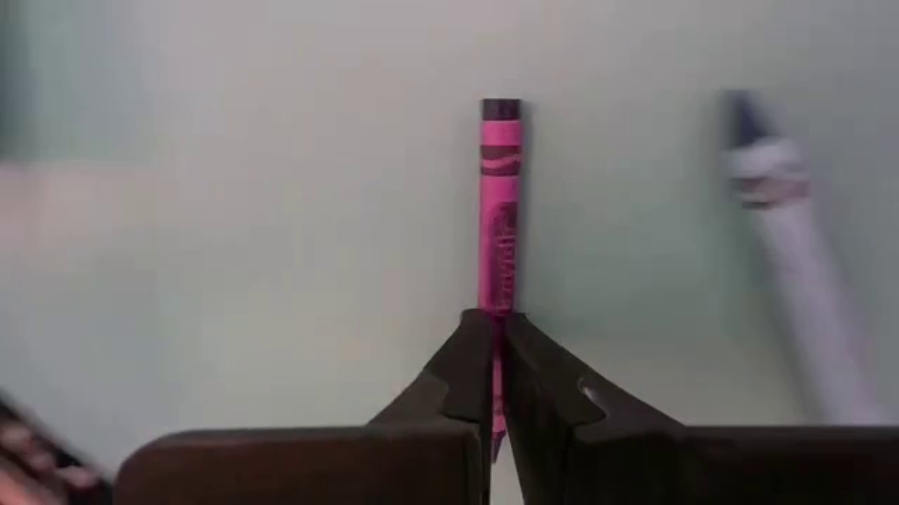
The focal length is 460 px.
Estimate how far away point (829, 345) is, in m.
0.076
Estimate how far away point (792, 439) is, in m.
0.035
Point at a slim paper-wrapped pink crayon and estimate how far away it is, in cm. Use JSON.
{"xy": [500, 110], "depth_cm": 8.9}
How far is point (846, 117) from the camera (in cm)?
6.9
